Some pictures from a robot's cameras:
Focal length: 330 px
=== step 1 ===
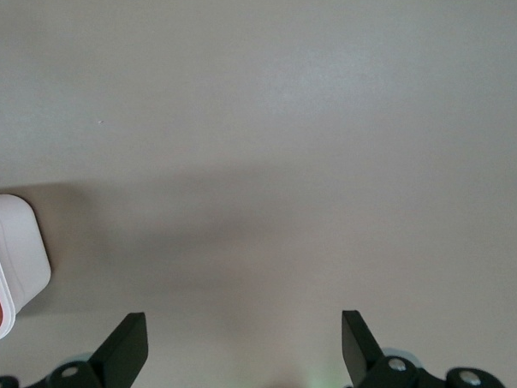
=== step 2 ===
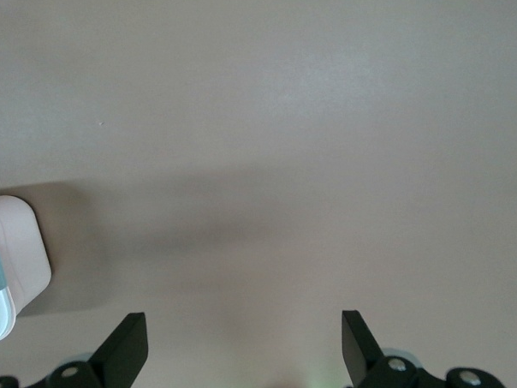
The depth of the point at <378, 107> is 54.8 cm.
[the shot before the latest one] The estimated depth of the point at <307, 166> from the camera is 57.5 cm.
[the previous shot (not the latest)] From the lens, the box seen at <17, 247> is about 53.9 cm away.
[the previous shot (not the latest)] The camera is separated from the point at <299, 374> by 67.4 cm.
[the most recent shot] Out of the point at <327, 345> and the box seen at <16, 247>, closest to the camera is the box seen at <16, 247>.
